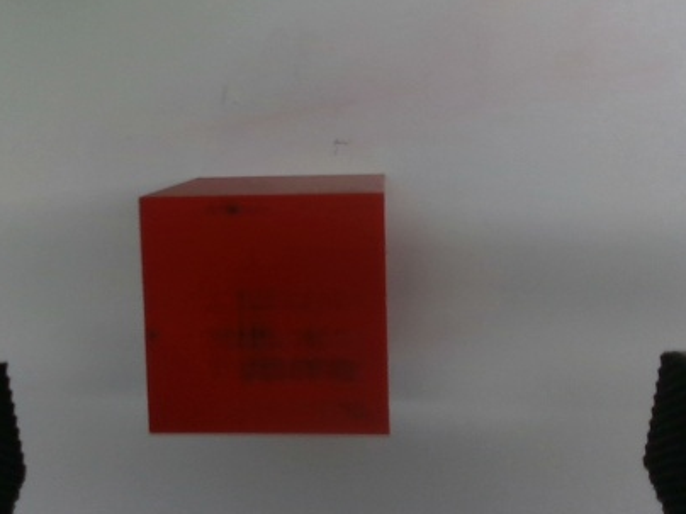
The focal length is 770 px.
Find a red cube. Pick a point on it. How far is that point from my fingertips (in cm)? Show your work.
Where the fingertips would meet: pixel (345, 419), depth ≈ 11.9 cm
Red cube: pixel (262, 243), depth ≈ 14.1 cm
Ahead = object depth - fingertip depth = 14.1 - 11.9 = 2.2 cm
Right of the fingertips ≈ -1.4 cm
Down from the fingertips ≈ -2.6 cm
Distance = sqrt(ahead^2 + right^2 + down^2) = sqrt(2.2^2 + (-1.4)^2 + (-2.6)^2) = 3.7 cm
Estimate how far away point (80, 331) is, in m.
0.21
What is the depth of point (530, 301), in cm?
19.5
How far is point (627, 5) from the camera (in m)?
0.18
